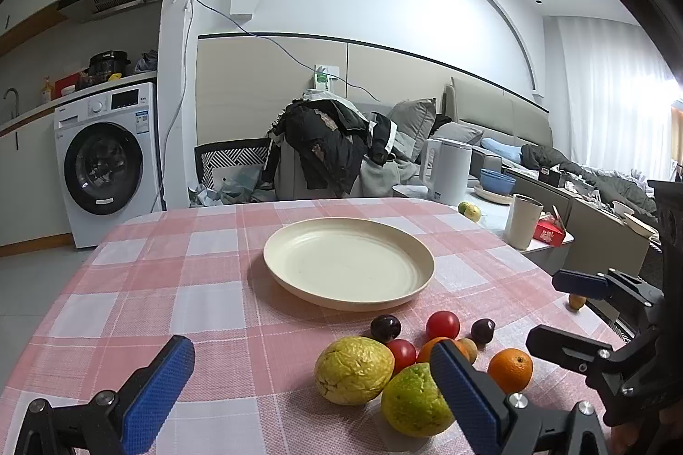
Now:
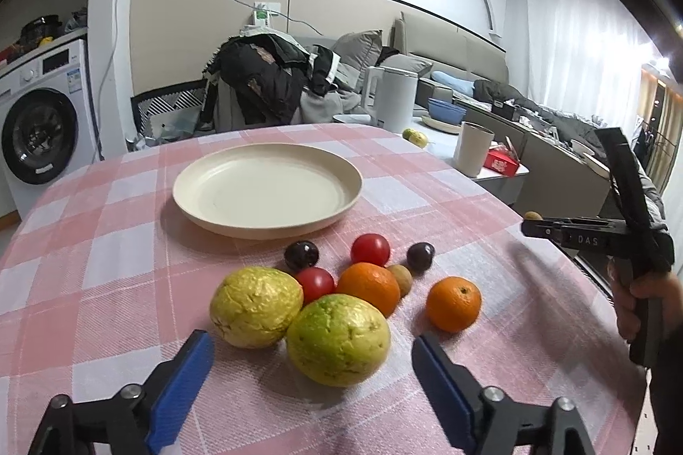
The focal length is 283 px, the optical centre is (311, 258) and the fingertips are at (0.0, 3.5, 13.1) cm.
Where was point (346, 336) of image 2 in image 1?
[435, 396]
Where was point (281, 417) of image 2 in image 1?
out of view
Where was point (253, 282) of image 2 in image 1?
[361, 350]
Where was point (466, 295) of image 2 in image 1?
[522, 363]
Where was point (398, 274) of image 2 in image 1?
[467, 347]
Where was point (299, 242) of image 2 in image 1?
[384, 316]
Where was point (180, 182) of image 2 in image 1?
[269, 247]
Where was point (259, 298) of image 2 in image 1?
[366, 363]
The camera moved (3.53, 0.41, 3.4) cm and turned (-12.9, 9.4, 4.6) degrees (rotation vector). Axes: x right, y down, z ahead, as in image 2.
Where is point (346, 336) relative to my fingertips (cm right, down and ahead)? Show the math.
Same point in image 1: (435, 396)
Lens distortion: too large to triangulate
Depth by eye ≈ 12.6 cm
Right of the camera = (x - centre x) · depth / focal length = (346 - 311) · 12.6 / 283 = 1.6 cm
Down from the camera = (y - centre y) · depth / focal length = (336 - 258) · 12.6 / 283 = 3.5 cm
Offset = (right, down, depth) - fingertips = (1.6, 3.5, 12.6) - (0.0, 3.5, 13.1) = (1.6, 0.0, -0.5) cm
Would the fingertips close on that exact spot? yes
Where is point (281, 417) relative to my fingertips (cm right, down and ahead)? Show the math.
Same point in image 1: out of view, so can't triangulate
Depth by eye ≈ 13.7 cm
Right of the camera ≈ -1.6 cm
Down from the camera ≈ 8.7 cm
Offset = (right, down, depth) - fingertips = (-1.6, 8.7, 13.7) - (0.0, 3.5, 13.1) = (-1.6, 5.2, 0.6) cm
Would the fingertips close on that exact spot? no
